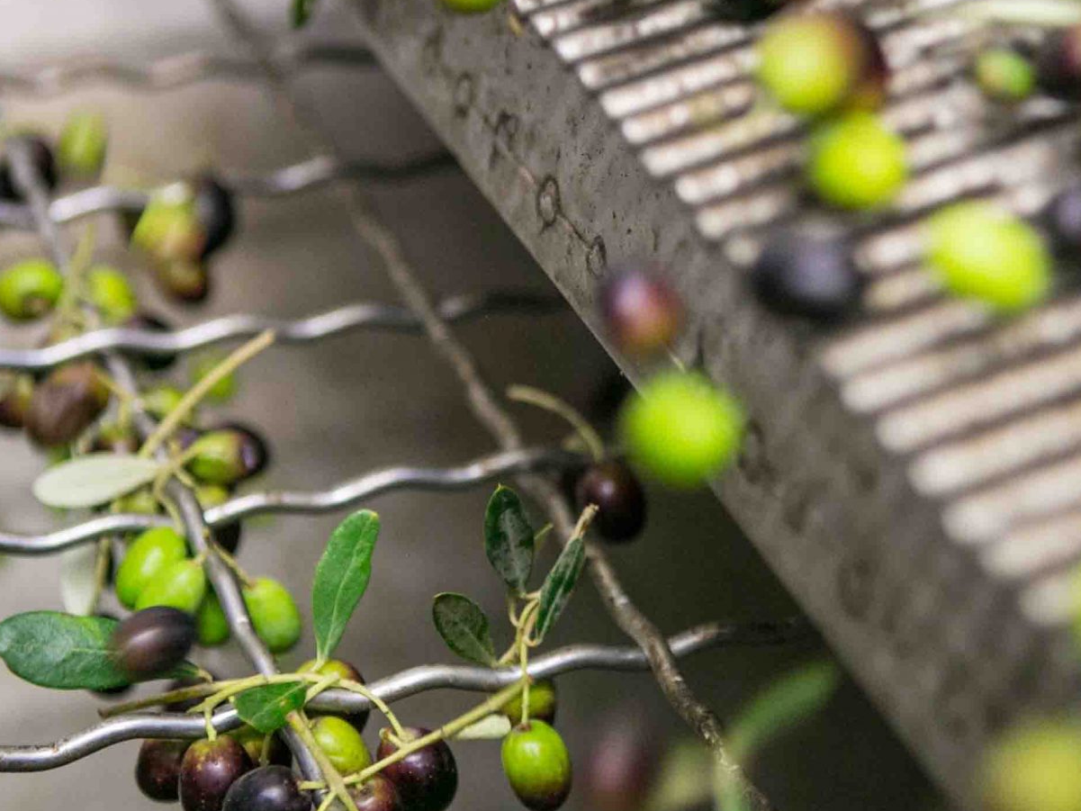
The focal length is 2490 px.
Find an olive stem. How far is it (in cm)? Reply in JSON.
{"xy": [206, 390], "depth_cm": 47.2}
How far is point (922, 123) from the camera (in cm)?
39.0
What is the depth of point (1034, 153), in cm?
38.6
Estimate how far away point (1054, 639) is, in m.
0.336
